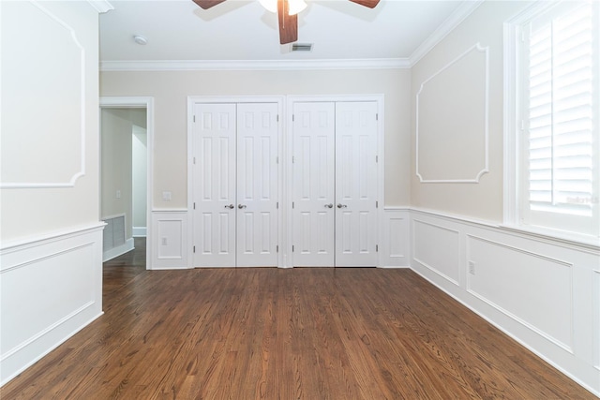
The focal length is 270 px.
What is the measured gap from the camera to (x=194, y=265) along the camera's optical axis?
152 inches

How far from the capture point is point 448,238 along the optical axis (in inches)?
116

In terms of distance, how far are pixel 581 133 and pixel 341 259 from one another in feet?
9.28

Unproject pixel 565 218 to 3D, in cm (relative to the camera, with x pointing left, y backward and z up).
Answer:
(-175, -177, -12)

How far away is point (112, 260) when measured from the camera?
13.9 ft

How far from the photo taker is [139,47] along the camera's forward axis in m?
3.36

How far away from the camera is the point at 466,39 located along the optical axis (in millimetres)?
2650

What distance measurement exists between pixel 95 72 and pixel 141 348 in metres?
2.38

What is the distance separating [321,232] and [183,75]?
3002mm

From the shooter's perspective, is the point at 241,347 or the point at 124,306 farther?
the point at 124,306

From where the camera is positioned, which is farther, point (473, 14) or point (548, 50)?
point (473, 14)

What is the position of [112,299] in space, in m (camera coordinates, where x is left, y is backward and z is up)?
(1.97, -2.81, -1.04)

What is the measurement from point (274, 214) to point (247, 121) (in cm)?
139

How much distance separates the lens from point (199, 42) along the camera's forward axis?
10.8 ft

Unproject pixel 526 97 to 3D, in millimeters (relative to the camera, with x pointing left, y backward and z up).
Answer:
(-1732, -2049, 782)

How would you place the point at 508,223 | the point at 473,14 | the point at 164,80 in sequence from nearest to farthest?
the point at 508,223 < the point at 473,14 < the point at 164,80

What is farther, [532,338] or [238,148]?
[238,148]

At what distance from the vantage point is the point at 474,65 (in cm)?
253

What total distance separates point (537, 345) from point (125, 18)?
4.64 m

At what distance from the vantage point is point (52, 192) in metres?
1.97

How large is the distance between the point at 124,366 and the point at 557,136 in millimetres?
3268

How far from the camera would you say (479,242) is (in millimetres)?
2469

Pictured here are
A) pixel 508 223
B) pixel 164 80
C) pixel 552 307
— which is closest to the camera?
pixel 552 307
